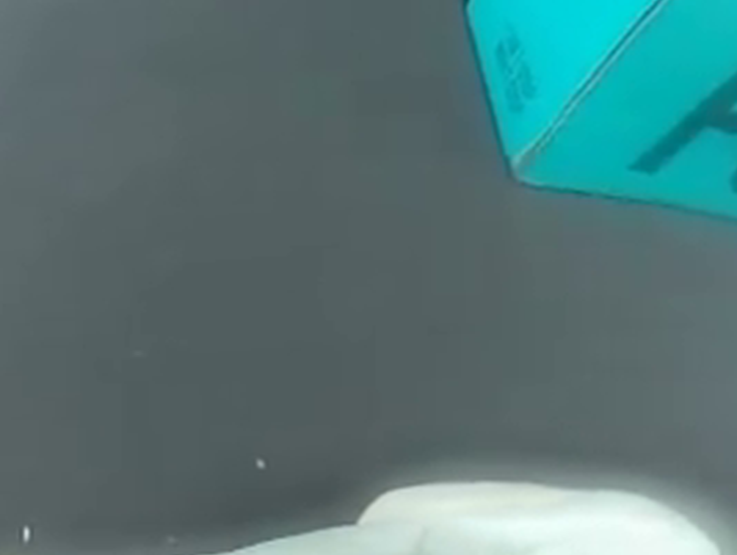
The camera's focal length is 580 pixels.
camera depth of the spot at pixel (230, 109)	0.250 metres.
depth reading for the spot at pixel (255, 28)	0.274 metres.
range to the spot at pixel (277, 205)	0.233 metres.
the spot at pixel (327, 542) z-depth	0.152 metres.
the spot at pixel (525, 459) depth	0.207 metres.
